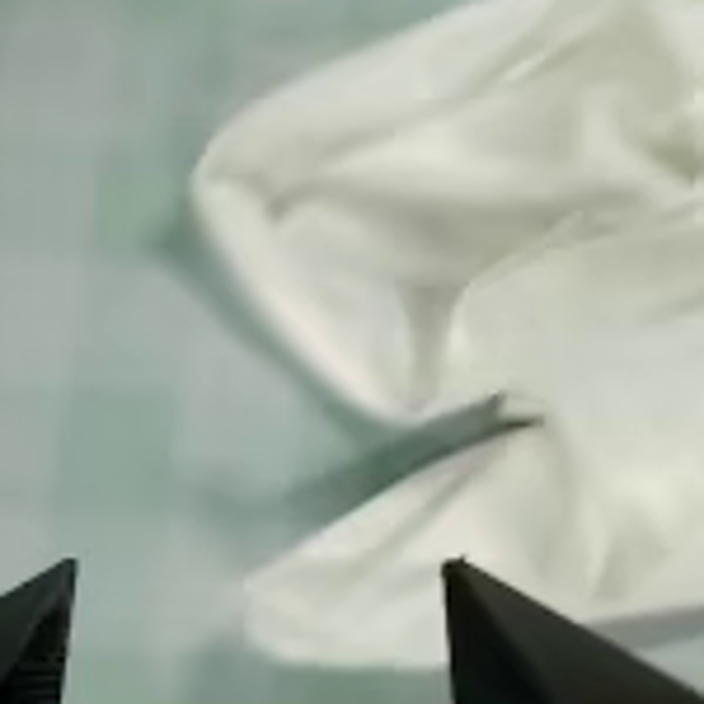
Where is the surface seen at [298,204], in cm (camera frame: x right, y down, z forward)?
(-2.0, -5.3, 39.0)

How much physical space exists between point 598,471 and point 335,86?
0.555 ft

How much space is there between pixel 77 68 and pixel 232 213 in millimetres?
76

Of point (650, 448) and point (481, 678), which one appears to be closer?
point (481, 678)

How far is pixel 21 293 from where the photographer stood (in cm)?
36.1

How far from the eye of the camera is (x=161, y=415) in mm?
363

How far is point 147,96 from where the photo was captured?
0.385 metres

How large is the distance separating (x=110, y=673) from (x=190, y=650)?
0.027 metres

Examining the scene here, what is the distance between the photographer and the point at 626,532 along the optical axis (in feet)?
1.282

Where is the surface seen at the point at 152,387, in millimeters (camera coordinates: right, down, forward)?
(-68, 12, 364)

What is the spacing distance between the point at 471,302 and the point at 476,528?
81mm

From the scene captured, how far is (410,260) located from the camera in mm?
396

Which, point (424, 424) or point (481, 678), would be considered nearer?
point (481, 678)

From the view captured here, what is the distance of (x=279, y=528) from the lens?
0.364 meters

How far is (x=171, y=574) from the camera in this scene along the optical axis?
352 millimetres

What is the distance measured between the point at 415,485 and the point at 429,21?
17.4 cm

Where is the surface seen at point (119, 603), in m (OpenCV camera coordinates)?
(-0.076, 0.083, 0.347)

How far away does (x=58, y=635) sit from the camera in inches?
6.93

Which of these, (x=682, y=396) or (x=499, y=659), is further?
(x=682, y=396)

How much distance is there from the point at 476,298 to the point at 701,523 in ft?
0.373

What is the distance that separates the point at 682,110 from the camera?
0.403 m
